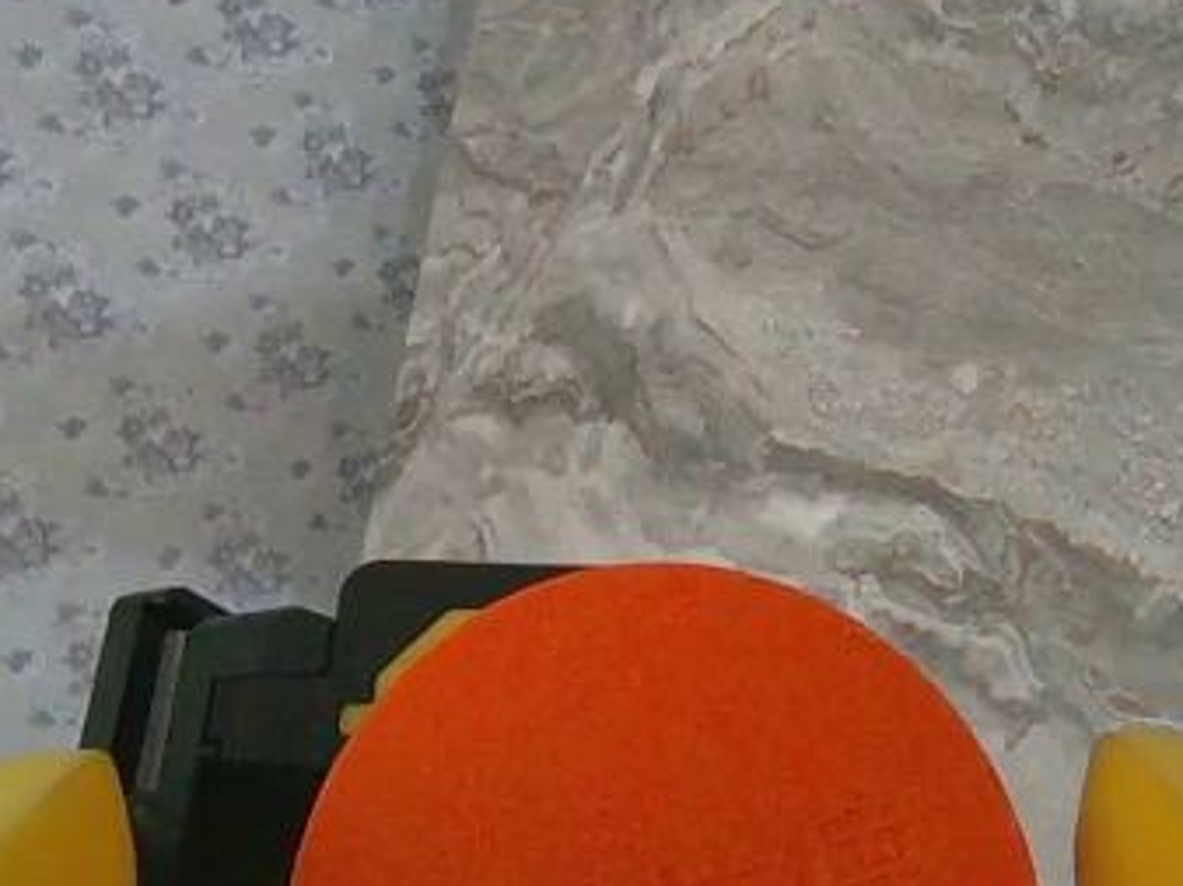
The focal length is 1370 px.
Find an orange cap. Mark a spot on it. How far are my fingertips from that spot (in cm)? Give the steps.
Where the fingertips would meet: at (604, 810), depth ≈ 9.3 cm
Orange cap: at (663, 856), depth ≈ 9.5 cm
Ahead = object depth − fingertip depth = 9.5 − 9.3 = 0.2 cm
Right of the fingertips ≈ 0.4 cm
Down from the fingertips ≈ 0.4 cm
Straight-line distance = √(ahead² + right² + down²) = √(0.2² + 0.4² + 0.4²) = 0.6 cm
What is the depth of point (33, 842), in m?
0.079
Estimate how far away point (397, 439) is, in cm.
71.7
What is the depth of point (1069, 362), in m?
0.424
